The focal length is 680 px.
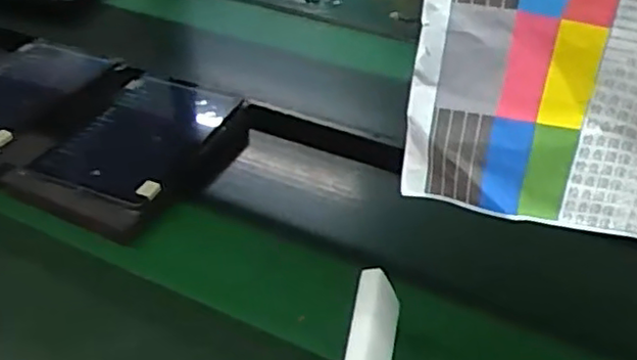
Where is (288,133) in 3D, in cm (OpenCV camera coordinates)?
(-4.0, -6.1, 89.7)

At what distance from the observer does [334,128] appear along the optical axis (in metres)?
0.912

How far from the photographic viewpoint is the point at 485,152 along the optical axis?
1.306 feet

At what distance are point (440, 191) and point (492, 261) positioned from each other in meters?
0.402

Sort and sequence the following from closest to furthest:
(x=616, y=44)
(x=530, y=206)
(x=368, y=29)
(x=616, y=44)
(x=530, y=206)
(x=368, y=29)

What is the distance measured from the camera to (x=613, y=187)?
0.397 meters

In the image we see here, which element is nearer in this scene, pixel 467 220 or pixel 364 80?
pixel 467 220

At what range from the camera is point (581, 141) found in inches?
15.28

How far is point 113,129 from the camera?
0.815m

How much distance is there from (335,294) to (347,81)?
17.70 inches

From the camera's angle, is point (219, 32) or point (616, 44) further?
point (219, 32)

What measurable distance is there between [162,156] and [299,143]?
0.188m

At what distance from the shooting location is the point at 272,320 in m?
0.663

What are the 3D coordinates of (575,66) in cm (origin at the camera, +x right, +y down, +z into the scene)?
(13.8, -6.0, 36.5)

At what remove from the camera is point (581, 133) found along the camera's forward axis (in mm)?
386

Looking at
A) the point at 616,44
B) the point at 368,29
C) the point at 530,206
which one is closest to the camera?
the point at 616,44

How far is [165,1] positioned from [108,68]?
273 mm

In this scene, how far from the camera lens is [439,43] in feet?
1.242

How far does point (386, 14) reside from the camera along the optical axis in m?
1.170

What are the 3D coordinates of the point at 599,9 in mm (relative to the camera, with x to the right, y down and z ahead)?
(143, -86, 345)

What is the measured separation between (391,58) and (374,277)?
1.730 ft

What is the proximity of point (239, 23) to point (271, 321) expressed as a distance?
0.613 meters

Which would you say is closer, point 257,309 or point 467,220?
point 257,309
